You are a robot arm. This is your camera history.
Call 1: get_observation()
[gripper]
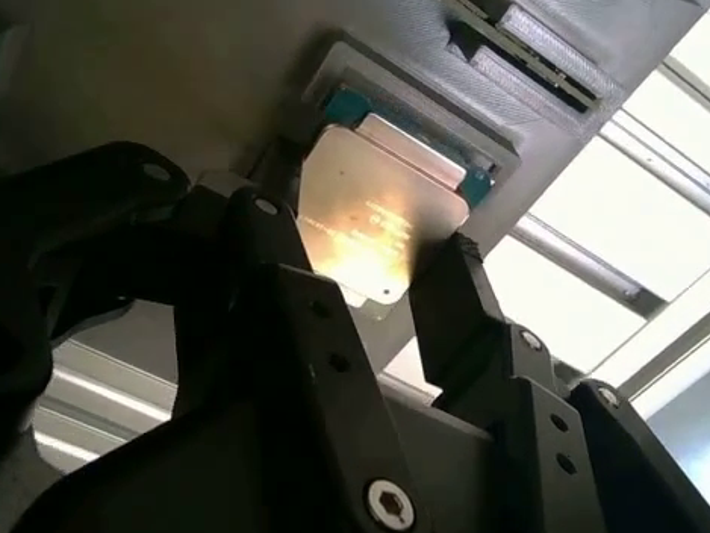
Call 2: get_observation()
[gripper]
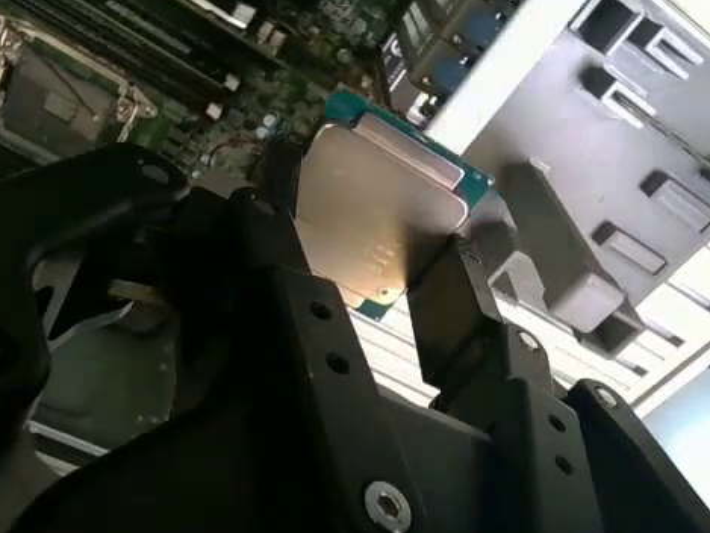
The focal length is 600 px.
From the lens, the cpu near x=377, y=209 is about 14.1 cm away.
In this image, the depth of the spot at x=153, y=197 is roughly 10.2 cm.
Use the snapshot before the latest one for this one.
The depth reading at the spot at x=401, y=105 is 14.0 cm.
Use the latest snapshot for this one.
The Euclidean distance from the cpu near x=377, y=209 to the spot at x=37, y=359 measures 9.0 cm.
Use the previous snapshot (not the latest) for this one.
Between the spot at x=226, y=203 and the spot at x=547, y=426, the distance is 6.9 cm.
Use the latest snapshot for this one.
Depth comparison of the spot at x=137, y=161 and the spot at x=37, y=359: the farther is the spot at x=137, y=161.
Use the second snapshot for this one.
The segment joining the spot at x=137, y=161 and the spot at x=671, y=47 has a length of 34.2 cm.
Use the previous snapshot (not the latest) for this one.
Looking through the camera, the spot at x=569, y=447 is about 8.8 cm away.
